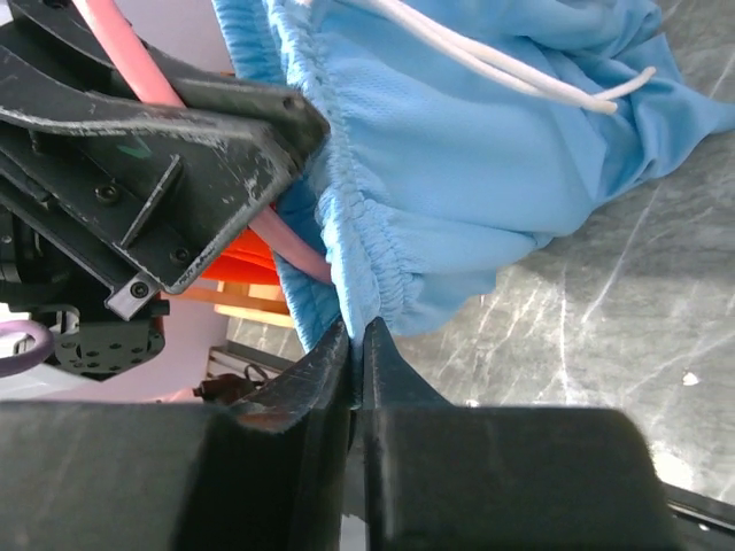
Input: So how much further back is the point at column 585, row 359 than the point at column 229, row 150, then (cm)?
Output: 24.6
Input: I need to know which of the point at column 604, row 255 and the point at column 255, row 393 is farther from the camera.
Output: point at column 604, row 255
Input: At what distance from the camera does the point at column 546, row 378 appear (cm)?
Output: 37.7
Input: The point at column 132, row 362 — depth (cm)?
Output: 28.3
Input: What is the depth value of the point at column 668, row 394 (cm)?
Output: 31.3
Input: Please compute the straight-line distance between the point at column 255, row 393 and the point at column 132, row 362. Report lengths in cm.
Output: 24.0
